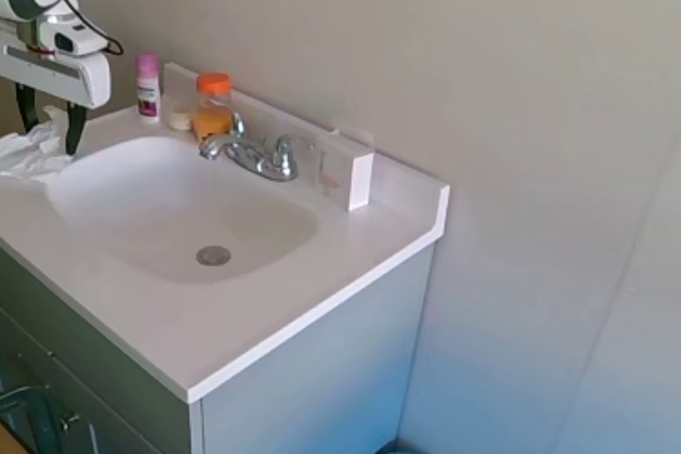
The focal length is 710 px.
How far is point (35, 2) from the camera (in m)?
0.90
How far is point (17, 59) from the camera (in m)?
1.07
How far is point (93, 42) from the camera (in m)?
1.01
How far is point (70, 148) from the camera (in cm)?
110.7
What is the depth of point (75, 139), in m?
1.10
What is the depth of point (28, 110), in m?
1.12
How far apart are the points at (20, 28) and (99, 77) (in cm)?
12.4
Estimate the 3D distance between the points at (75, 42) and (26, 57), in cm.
11.9
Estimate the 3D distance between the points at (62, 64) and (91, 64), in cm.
5.2
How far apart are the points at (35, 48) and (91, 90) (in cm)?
10.1
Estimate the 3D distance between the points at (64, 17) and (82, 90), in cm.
10.2
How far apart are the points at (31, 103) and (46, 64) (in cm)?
9.5
